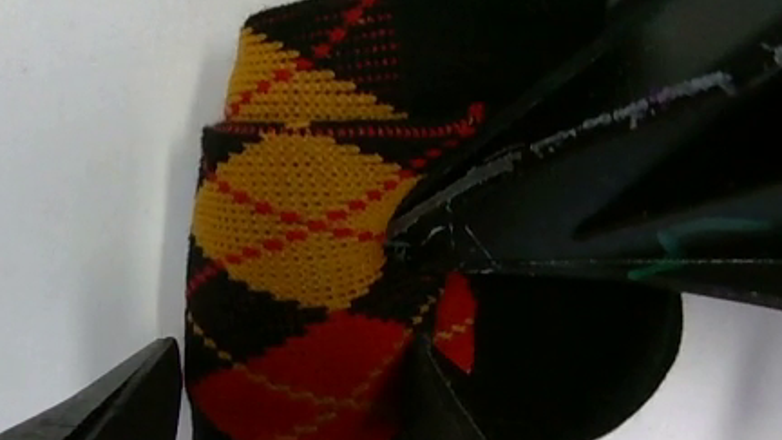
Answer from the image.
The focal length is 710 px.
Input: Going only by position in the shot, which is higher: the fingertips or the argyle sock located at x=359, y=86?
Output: the argyle sock located at x=359, y=86
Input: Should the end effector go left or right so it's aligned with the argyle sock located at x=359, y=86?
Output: right
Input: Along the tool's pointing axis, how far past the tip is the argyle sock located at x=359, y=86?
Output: roughly 2.2 cm
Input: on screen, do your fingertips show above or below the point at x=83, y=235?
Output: below
